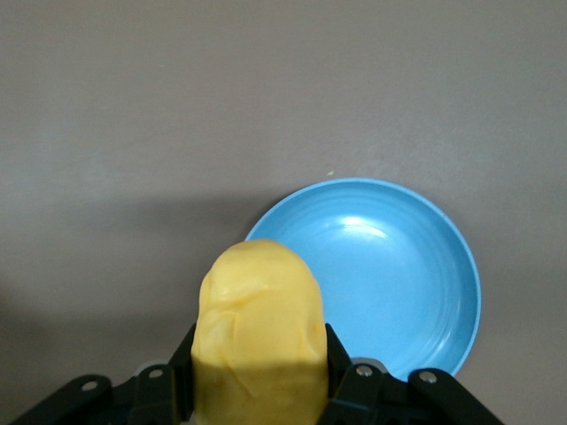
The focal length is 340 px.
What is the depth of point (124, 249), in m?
0.306
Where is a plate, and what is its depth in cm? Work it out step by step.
Location: (394, 275)
Endpoints: (309, 186), (465, 359)
Size in pixels = √((465 − 309)² + (359 − 186)²) = 233 px
Actual size ≈ 17.9 cm
Distance = focal length × actual size / size in pixels = 340 × 17.9 / 233 = 26.1 cm
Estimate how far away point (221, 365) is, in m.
0.118
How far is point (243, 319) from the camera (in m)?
0.122
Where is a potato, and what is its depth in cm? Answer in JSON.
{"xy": [259, 336], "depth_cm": 12.1}
